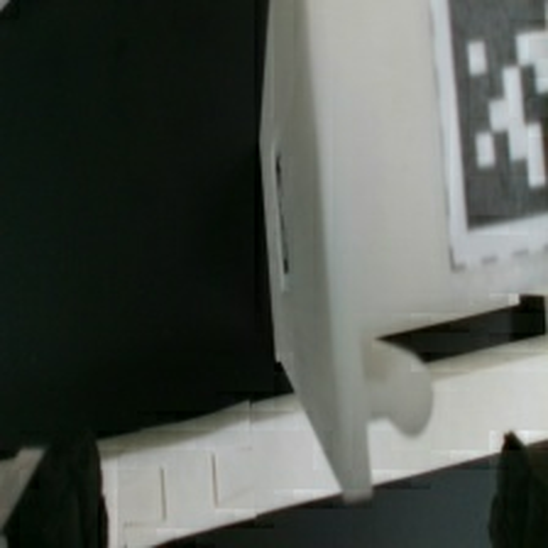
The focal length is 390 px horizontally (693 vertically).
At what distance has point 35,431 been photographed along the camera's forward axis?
0.18 metres

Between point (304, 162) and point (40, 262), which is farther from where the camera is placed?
point (40, 262)

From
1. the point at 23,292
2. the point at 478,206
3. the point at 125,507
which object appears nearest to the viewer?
the point at 478,206

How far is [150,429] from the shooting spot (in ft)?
0.59

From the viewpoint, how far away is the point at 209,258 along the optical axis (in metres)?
0.18

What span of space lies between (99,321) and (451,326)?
0.17 m

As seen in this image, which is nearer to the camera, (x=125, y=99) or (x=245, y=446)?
(x=245, y=446)

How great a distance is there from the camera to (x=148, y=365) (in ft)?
0.59

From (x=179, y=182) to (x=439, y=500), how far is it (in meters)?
0.15

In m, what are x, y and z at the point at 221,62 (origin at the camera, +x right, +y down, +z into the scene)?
(-0.027, -0.056, 0.186)

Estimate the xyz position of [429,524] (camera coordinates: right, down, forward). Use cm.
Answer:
(7.3, 7.0, 18.8)

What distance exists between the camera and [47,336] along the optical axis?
0.582 ft

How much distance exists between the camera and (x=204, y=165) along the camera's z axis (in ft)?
0.60

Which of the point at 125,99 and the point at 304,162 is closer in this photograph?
the point at 304,162

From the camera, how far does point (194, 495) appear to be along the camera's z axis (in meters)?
0.15

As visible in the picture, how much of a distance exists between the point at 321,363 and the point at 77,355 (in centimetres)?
15.3

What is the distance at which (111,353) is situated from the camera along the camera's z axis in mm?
179

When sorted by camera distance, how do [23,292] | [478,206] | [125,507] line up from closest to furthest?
1. [478,206]
2. [125,507]
3. [23,292]

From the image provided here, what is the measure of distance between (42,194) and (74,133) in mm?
21

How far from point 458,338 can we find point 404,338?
0.089 feet

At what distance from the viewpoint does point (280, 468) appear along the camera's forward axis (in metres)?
0.15

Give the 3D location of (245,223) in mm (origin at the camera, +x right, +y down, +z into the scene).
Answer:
(-15, -12, 185)
